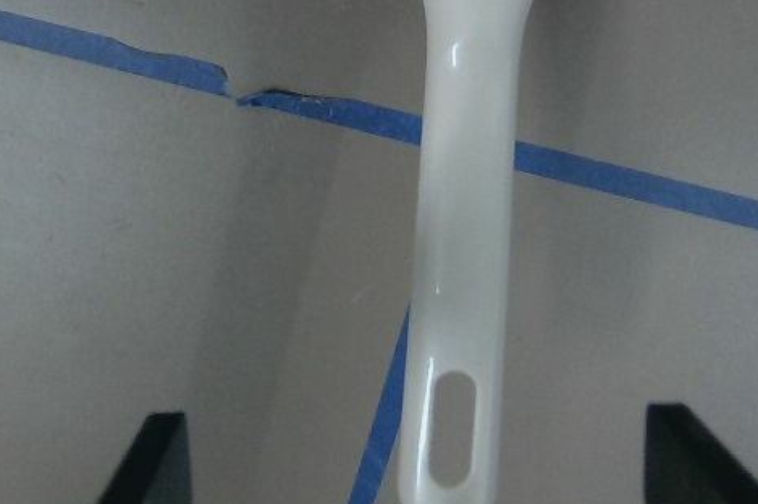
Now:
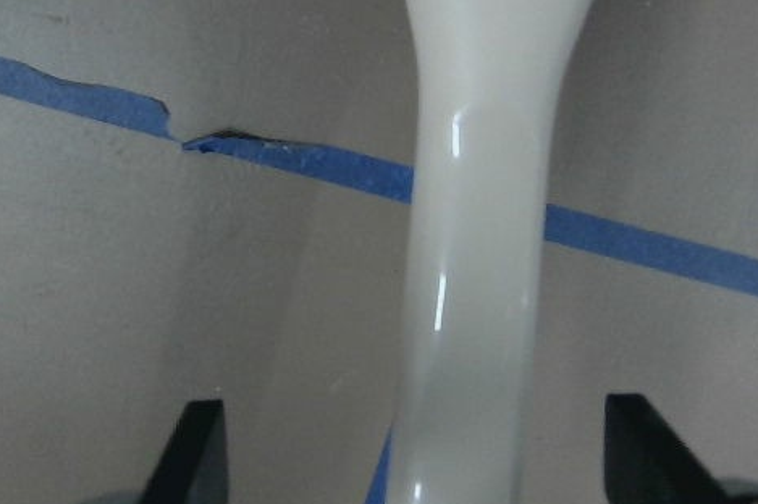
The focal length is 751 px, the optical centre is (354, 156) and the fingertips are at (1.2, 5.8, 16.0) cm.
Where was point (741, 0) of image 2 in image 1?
out of view
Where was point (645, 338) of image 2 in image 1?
[600, 249]
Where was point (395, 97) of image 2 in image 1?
[402, 60]
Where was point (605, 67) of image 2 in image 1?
[560, 33]
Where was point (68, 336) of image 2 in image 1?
[138, 263]
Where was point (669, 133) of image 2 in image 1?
[611, 83]
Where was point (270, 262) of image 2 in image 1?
[304, 196]
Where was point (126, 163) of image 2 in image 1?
[191, 117]
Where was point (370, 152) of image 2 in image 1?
[383, 103]
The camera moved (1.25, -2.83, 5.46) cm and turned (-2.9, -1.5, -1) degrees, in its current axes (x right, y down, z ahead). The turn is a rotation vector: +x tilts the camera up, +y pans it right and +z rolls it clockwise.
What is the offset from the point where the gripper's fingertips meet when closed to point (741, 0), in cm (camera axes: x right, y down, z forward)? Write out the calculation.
In image 1: out of view, so can't triangulate
Depth ≈ 17.1 cm
Right of the camera = (x - centre x) × depth / focal length = (741 - 354) × 17.1 / 751 = 8.8 cm
Down from the camera = (y - centre y) × depth / focal length = (0 - 156) × 17.1 / 751 = -3.6 cm
From the fingertips = (right, down, depth) - fingertips = (8.8, -3.6, 17.1) - (1.2, 5.8, 16.0) = (7.6, -9.4, 1.1) cm
If I closed now, would that point be between the fingertips? no
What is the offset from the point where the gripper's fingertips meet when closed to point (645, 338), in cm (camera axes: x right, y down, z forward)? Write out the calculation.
In image 1: (600, 249)
Lens distortion: small
Corrected for the turn = (600, 249) rotated by (2.9, 1.5, 1) degrees = (619, 216)
Parallax in y = 216 - 338 = -122 px
Pixels from centre = 216 - 156 = 60 px
Depth = (focal length × move down - pixels from centre × move ahead) / parallax = (751 × (-2.83) - 60 × 5.46) / (-122) = (-2125.33 - 327.6) / (-122) = -2452.93 / (-122) = 20.1 cm
Right of the camera = (x - centre x) × depth / focal length = (645 - 354) × 20.1 / 751 = 7.8 cm
Down from the camera = (y - centre y) × depth / focal length = (338 - 156) × 20.1 / 751 = 4.9 cm
From the fingertips = (right, down, depth) - fingertips = (7.8, 4.9, 20.1) - (1.2, 5.8, 16.0) = (6.6, -0.9, 4.1) cm
If I closed now, would that point be between the fingertips? no
